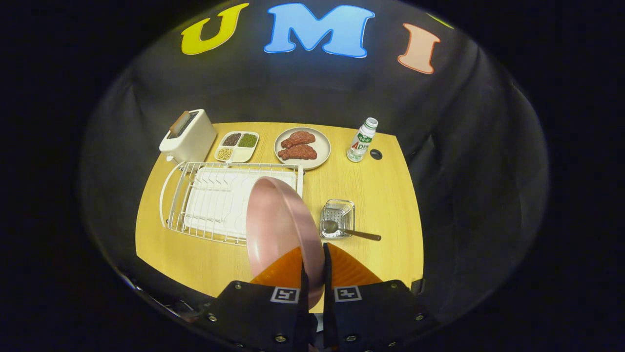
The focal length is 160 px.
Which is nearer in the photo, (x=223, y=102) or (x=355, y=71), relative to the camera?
(x=355, y=71)

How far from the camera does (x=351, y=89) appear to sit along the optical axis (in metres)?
0.49

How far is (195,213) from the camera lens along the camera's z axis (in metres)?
0.39

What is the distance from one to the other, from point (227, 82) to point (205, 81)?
10.7cm

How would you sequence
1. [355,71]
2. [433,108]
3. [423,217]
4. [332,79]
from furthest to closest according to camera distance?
[423,217] > [433,108] > [332,79] > [355,71]

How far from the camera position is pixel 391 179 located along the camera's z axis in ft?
1.78

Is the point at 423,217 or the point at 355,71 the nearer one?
the point at 355,71

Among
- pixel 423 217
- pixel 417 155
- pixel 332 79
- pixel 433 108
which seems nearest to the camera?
pixel 332 79

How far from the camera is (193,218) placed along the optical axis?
381 millimetres

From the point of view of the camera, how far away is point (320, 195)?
1.586ft

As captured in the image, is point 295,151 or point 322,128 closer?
point 295,151

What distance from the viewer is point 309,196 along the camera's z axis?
1.566ft

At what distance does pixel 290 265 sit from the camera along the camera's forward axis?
101 mm

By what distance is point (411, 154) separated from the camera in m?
0.86

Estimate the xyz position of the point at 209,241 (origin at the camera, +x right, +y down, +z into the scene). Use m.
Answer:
(-0.316, 0.198, 0.362)

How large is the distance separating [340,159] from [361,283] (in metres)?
0.52

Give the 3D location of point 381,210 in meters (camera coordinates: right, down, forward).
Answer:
(0.205, 0.104, 0.475)

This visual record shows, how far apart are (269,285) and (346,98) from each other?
65.6cm

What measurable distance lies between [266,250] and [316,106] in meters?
0.60

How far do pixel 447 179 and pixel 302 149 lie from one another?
2.363 feet

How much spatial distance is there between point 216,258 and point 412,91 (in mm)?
954

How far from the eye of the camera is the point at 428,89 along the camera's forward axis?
1.386ft

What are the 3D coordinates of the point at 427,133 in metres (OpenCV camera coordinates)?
(0.592, -0.301, 0.668)
